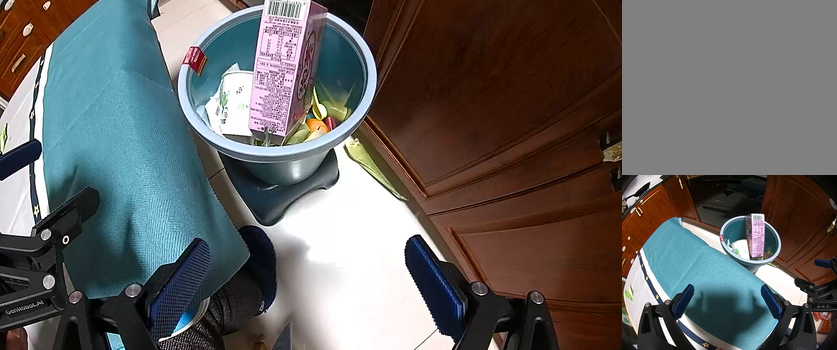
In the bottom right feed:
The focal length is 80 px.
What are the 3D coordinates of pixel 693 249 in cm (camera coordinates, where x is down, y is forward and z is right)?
(-3.5, 20.5, -8.9)

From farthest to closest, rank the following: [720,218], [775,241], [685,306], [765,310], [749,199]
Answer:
[720,218] → [749,199] → [775,241] → [765,310] → [685,306]

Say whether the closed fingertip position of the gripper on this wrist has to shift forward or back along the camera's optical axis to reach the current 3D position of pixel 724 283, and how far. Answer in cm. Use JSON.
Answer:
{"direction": "forward", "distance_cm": 3.6}

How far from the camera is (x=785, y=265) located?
557 millimetres

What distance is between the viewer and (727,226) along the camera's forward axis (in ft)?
1.037

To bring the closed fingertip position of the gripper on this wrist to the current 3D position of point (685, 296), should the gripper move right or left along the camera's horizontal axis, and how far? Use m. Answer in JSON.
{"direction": "left", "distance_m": 0.050}

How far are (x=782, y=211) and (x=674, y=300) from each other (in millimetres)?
470

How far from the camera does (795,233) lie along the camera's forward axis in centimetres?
30.6

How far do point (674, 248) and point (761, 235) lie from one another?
282mm

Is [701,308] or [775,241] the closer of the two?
[701,308]

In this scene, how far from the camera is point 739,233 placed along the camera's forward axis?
0.397 metres

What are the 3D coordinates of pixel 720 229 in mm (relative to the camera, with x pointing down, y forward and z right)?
(-307, 737, -67)

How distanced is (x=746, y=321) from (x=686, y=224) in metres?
1.252

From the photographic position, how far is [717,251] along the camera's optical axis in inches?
7.95

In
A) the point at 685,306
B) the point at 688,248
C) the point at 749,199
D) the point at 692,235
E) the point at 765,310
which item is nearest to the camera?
the point at 685,306

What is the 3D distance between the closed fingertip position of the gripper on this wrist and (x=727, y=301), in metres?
0.048

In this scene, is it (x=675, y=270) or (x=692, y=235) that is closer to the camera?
(x=675, y=270)

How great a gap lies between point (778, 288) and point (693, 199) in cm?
107.1

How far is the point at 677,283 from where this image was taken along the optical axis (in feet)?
0.561

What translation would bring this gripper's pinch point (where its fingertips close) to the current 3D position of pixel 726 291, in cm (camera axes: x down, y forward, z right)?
(2.2, 2.9, -0.1)

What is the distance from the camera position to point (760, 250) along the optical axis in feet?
0.900

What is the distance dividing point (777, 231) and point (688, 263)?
0.469 metres

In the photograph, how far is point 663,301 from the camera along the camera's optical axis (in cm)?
15.1

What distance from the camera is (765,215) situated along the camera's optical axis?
0.356 m

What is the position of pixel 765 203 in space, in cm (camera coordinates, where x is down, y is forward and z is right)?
(-28.2, 29.2, 18.6)

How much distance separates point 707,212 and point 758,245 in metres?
0.586
